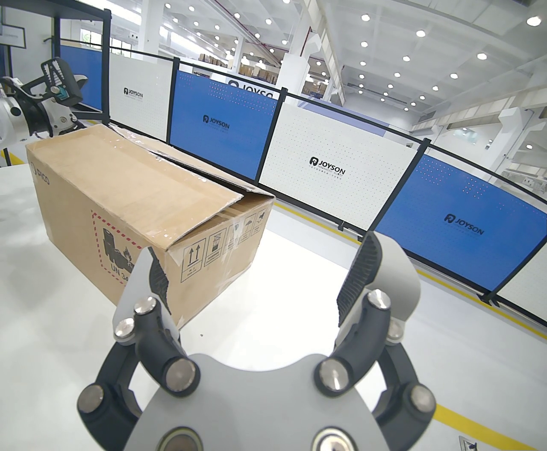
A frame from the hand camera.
* **point x=427, y=260 vs point x=435, y=336 depth delta:** 0.90 meters.
* **point x=242, y=123 depth:** 2.50 meters.
* **point x=475, y=339 camera range:** 1.51 meters.
